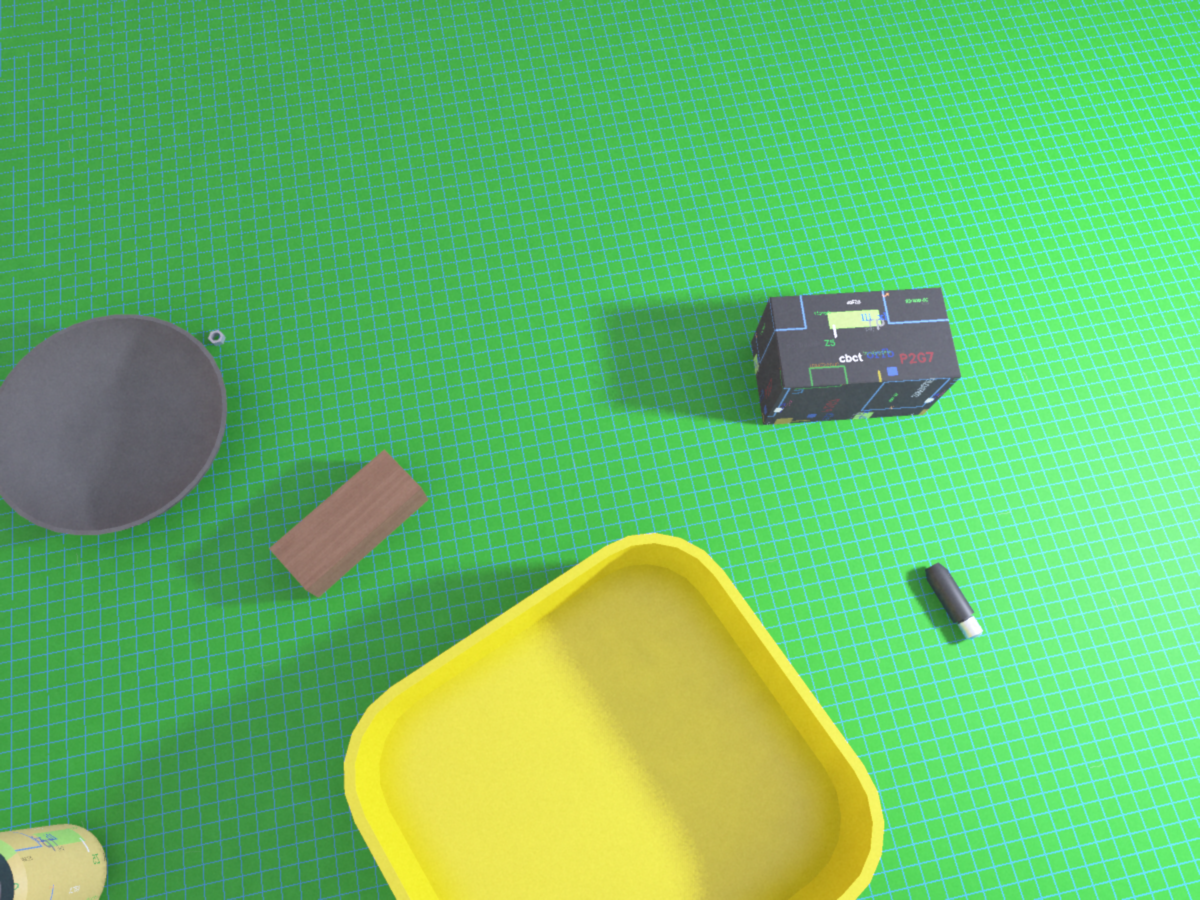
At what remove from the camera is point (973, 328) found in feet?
2.201

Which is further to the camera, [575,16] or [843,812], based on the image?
[575,16]

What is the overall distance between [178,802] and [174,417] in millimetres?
258

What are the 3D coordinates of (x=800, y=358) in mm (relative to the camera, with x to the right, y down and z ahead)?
(132, -60, 582)

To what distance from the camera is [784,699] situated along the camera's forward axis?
55.6cm

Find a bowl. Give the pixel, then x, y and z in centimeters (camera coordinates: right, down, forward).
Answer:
(109,424), at (-34.8, -1.8, 62.7)

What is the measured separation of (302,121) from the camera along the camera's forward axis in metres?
0.720

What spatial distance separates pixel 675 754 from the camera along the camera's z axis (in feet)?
1.850

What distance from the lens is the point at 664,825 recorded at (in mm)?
550

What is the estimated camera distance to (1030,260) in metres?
0.691

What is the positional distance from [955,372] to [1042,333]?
0.141 meters

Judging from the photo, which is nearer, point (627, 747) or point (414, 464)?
point (627, 747)

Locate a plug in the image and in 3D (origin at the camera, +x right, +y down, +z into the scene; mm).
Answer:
[953, 600], at (235, 100, 588)

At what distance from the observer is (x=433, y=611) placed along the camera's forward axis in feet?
1.946

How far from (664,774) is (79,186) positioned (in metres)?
0.625

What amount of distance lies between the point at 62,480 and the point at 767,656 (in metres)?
0.488

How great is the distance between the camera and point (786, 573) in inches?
23.89

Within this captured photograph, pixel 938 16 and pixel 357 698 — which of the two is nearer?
pixel 357 698

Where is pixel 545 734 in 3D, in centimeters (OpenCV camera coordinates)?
(-3.5, 18.2, 56.6)
